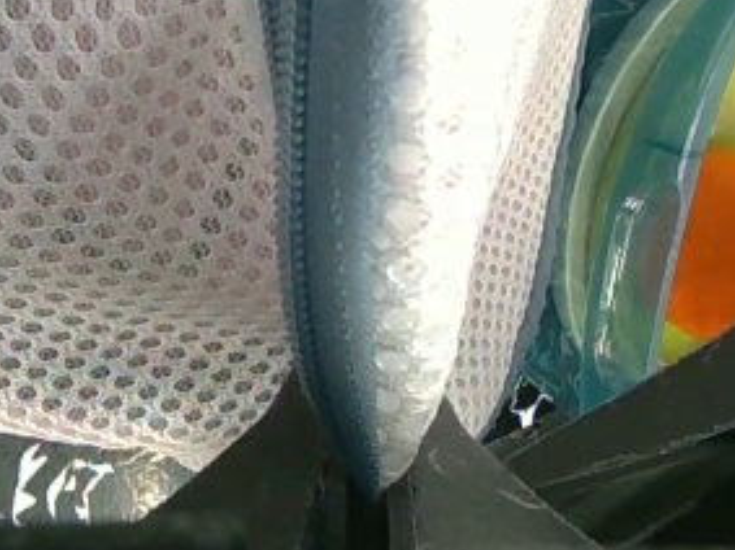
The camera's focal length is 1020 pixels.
The distance separating the surface at 409,258 and the surface at 705,354 is roughly 3.9 in.
Of the surface at 598,271 and the surface at 68,310, the lower depth value goes to the surface at 68,310.
The surface at 123,216 is at a depth of 6.2 in.
From where the picture was taken, the surface at 731,483 is about 7.4 in away.
In this image, the depth of the surface at 705,354 is roughly 7.1 in.
